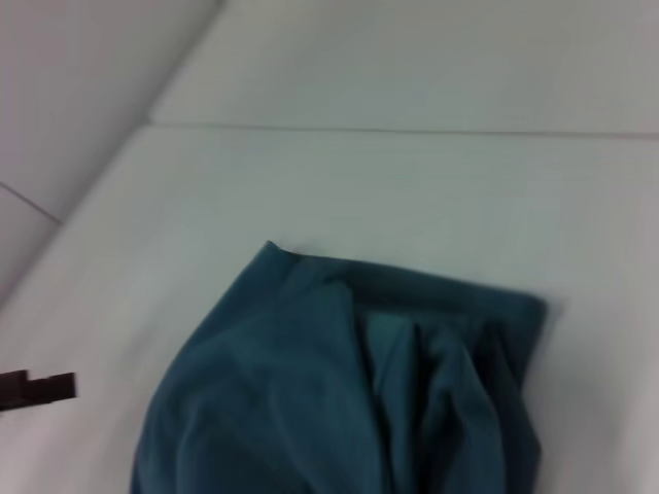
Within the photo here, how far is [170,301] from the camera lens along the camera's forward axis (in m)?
0.565

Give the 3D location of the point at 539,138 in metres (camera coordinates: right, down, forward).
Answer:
(0.140, -0.077, 0.432)

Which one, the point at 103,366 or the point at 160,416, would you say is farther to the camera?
the point at 103,366

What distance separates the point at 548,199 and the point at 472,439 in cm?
17.4

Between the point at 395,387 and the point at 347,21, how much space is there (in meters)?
0.468

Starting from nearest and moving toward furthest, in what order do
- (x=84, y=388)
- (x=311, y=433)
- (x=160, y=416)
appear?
(x=311, y=433), (x=160, y=416), (x=84, y=388)

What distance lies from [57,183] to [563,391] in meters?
0.696

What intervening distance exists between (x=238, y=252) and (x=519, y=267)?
0.258 metres

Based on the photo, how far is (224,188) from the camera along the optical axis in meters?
0.620

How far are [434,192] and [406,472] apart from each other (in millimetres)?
224

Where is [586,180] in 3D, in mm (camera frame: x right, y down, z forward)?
(157, -43, 392)

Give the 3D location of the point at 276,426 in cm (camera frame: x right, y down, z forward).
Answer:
(-3.5, 10.5, 37.0)

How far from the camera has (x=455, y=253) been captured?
0.418m

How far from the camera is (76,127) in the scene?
81.1cm

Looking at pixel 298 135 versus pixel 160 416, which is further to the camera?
pixel 298 135

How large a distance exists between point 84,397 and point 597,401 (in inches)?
16.87

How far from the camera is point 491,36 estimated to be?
20.38 inches

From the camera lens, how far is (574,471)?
1.013ft

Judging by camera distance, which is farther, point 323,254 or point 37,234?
point 37,234

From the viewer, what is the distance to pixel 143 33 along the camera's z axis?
842 millimetres

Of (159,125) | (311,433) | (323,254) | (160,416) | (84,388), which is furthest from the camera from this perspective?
(159,125)

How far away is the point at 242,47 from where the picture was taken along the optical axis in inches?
30.42

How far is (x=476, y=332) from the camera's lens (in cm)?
34.8
